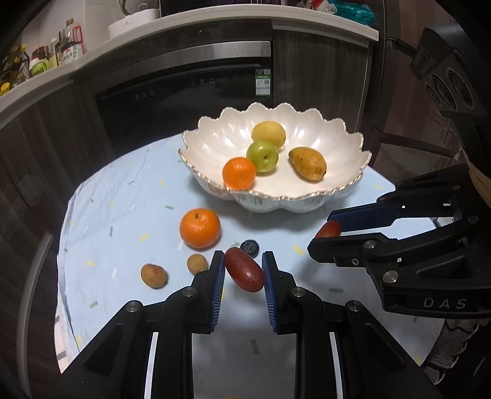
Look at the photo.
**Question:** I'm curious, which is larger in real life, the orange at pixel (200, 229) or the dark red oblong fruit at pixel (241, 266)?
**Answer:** the orange

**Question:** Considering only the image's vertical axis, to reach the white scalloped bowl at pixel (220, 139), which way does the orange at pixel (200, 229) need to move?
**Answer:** up

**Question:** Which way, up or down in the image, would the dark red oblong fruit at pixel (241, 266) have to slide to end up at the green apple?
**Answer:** up

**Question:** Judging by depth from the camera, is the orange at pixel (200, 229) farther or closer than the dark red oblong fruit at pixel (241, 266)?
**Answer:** farther

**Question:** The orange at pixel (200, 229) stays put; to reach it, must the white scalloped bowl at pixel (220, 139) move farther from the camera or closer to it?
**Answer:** closer

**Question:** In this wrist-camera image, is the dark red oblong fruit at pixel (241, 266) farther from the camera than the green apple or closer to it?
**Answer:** closer

